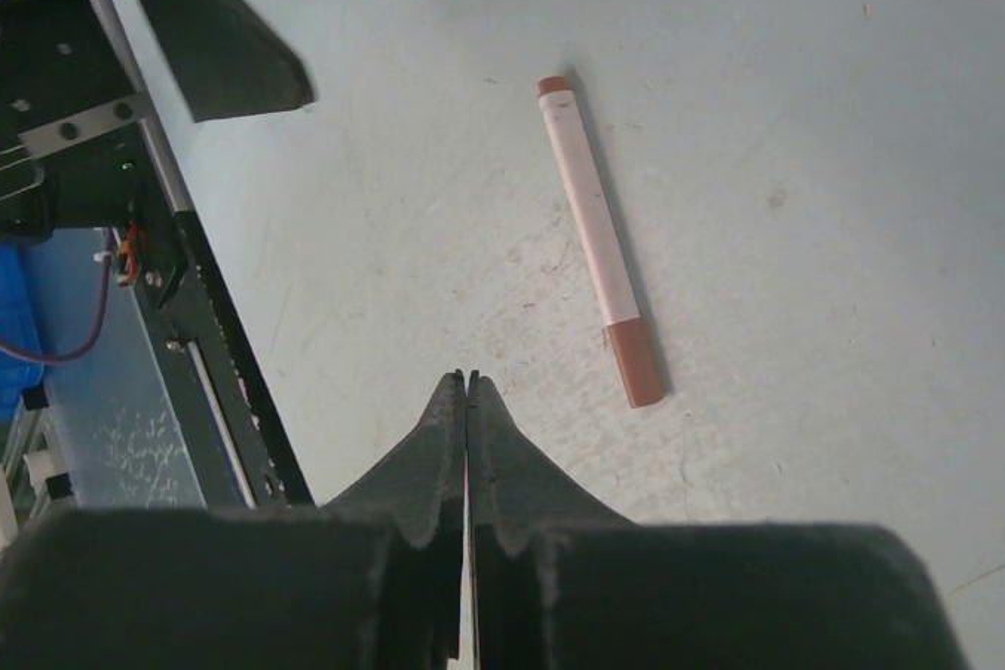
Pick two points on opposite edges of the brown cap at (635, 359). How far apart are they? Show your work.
True span ≈ 3.1 cm
Endpoints: (624, 320), (649, 404)
Apparent span = √((649 − 624)² + (404 − 320)²) = 88 px
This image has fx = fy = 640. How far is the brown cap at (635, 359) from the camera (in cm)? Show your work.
Distance from the camera = focal length × true span / apparent span = 640 × 3.1 / 88 = 22.5 cm
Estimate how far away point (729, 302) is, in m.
0.206
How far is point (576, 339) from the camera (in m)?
0.249
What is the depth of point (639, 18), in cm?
21.4
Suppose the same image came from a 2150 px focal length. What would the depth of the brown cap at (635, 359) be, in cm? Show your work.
Distance from the camera = focal length × true span / apparent span = 2150 × 3.1 / 88 = 75.7 cm
